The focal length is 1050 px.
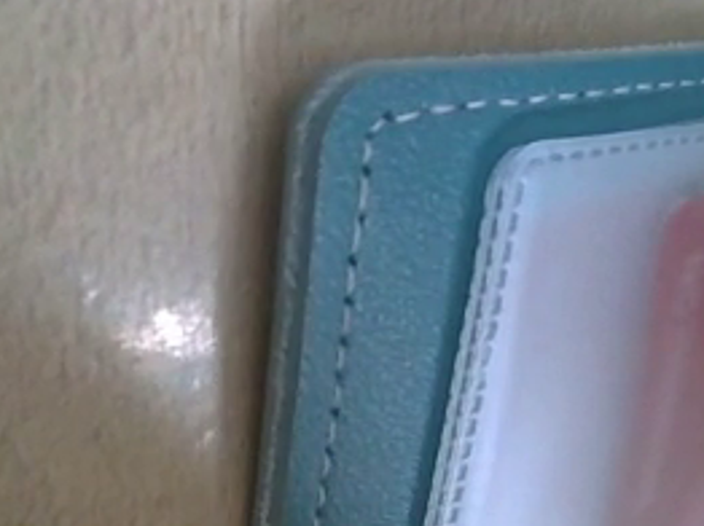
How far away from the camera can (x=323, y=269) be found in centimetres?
6.9

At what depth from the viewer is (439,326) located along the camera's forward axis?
0.077m

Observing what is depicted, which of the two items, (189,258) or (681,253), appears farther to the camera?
(681,253)

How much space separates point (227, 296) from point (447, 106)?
19mm

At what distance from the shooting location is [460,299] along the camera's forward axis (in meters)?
0.077

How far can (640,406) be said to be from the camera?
0.314 feet

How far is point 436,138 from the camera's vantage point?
0.070 meters

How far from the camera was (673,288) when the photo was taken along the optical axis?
0.092 m

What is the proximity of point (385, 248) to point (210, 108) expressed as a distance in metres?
0.016

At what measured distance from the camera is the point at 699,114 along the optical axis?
93 mm

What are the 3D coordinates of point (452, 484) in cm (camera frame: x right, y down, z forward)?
(0.8, 1.8, 8.4)

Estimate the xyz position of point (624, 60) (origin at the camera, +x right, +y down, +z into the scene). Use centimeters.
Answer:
(2.1, -1.6, 8.2)

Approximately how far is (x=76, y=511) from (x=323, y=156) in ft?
0.090

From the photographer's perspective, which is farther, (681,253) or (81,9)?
(681,253)

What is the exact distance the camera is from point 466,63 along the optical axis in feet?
0.233

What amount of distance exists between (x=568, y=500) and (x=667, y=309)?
0.064 feet

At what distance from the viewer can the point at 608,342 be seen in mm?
89

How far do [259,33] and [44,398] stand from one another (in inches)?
1.00

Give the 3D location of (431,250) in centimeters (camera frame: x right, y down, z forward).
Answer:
(0.6, -0.1, 7.4)
